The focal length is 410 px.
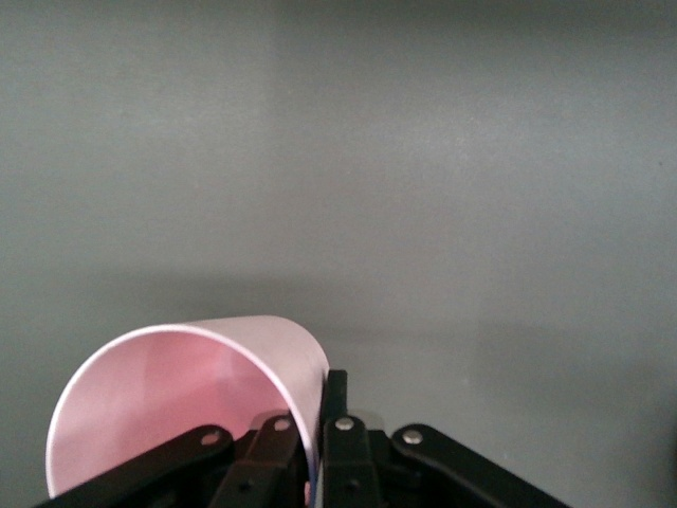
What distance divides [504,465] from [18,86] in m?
0.584

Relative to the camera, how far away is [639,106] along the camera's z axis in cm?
34.3

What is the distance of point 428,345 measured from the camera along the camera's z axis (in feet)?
1.257

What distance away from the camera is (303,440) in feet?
0.389

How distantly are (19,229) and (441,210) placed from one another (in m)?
0.406

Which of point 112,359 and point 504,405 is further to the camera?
point 504,405

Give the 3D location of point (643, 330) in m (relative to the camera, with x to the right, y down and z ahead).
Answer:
(0.274, 0.068, 0.368)

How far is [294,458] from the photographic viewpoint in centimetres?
10.8

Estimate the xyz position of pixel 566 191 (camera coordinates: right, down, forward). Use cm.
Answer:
(19.7, -5.7, 35.7)

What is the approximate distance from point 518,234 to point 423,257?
8.7cm

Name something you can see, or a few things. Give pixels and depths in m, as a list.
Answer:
- pink cup [179,396]: 0.194 m

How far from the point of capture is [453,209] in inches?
14.38

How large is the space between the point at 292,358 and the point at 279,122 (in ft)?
0.885

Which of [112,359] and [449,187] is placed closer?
[112,359]

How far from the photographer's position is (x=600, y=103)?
1.132 ft

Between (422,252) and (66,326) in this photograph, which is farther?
(66,326)

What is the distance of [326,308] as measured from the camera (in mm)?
385

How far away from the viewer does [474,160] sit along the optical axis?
359mm
